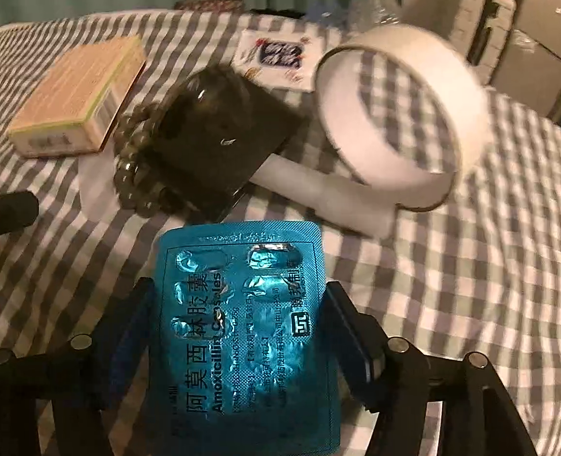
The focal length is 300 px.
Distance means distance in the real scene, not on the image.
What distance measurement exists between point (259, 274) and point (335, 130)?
0.288 feet

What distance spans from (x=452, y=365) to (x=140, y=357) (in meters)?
0.098

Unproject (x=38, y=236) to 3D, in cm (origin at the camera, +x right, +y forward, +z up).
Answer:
(-13.4, 12.6, -0.8)

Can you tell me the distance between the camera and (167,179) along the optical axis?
0.417 ft

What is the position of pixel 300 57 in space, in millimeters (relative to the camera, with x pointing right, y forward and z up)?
(17, 186, 119)

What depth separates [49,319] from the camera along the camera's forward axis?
0.106 m

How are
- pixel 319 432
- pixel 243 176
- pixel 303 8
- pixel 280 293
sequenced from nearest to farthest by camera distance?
1. pixel 319 432
2. pixel 280 293
3. pixel 243 176
4. pixel 303 8

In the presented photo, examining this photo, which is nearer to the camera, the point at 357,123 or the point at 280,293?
the point at 280,293

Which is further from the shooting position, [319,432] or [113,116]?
[113,116]

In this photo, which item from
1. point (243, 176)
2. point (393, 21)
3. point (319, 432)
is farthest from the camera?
point (393, 21)

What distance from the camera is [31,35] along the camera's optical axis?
23.0 centimetres

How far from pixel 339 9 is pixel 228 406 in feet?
5.048

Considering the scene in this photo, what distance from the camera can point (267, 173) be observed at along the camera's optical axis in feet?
0.430

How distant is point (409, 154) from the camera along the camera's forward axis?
6.23 inches

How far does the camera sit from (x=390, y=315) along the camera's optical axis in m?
0.118

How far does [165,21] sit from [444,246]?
0.925 ft

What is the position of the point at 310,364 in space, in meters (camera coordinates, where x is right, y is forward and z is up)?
(0.011, 0.093, -0.046)

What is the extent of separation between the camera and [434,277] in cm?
12.6

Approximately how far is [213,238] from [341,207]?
0.194 ft

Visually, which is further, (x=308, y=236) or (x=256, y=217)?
(x=256, y=217)

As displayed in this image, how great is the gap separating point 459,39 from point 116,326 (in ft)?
4.633

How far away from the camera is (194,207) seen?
5.02 inches

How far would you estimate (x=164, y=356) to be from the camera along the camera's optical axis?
0.089 meters
